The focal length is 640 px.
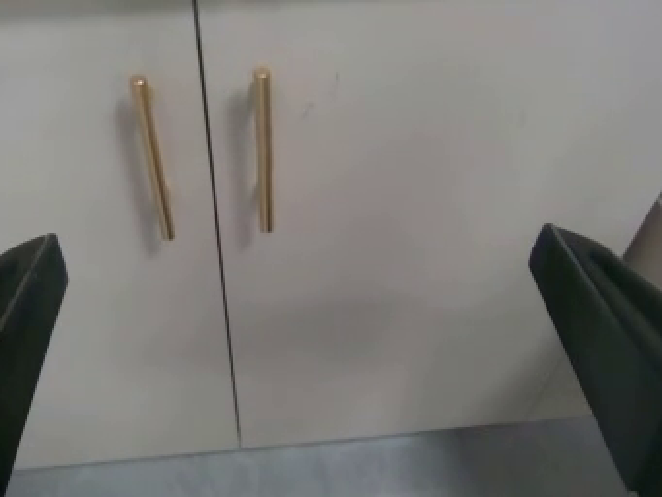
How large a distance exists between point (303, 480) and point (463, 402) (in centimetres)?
29.4

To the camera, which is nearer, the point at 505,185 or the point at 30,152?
the point at 30,152

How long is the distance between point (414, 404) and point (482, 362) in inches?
4.62

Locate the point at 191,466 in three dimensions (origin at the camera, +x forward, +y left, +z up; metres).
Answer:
(0.985, 0.228, -0.357)

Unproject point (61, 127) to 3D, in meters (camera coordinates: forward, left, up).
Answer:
(0.434, 0.195, 0.088)

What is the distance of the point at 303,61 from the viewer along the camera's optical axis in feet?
1.44

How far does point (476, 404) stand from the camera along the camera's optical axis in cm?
88.8

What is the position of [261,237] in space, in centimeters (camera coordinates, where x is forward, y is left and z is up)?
(56.3, 6.4, 0.9)

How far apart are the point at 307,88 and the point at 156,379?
16.14 inches

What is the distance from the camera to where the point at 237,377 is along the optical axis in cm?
73.2

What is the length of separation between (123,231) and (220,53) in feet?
0.61

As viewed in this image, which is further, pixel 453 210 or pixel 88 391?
pixel 88 391

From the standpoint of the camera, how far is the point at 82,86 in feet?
1.36

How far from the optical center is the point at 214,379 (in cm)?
72.6

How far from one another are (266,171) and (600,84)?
26.4cm

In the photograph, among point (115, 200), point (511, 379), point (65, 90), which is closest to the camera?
point (65, 90)

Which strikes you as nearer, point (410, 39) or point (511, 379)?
point (410, 39)

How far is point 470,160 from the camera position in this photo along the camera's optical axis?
539 millimetres

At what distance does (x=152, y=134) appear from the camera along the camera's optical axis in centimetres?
42.4

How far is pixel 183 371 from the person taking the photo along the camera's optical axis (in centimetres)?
70.1

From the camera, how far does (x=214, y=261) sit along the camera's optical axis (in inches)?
22.54

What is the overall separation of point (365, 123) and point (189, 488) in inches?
28.30

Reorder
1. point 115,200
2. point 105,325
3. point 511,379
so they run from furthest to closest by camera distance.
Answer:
point 511,379 > point 105,325 > point 115,200
